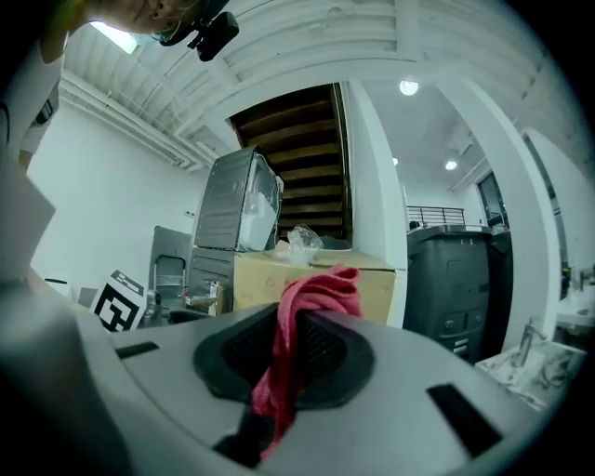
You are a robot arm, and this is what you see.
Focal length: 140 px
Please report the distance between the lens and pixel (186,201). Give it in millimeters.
2141 millimeters
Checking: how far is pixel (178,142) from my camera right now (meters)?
1.501 meters
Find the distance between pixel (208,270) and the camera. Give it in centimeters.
89.6 centimeters
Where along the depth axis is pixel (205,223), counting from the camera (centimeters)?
99.7 centimeters
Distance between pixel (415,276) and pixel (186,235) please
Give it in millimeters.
2764 millimeters
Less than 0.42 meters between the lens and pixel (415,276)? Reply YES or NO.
NO
